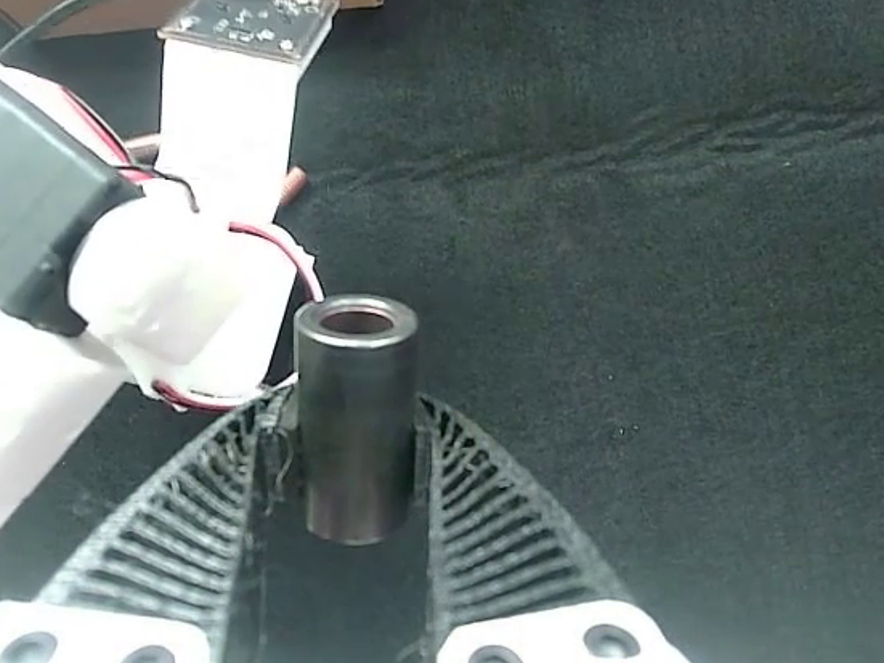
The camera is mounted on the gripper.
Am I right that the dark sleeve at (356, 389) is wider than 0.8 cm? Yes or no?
Yes

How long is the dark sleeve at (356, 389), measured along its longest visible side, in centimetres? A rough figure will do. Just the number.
4

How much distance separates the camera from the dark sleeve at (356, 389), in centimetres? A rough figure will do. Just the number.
11

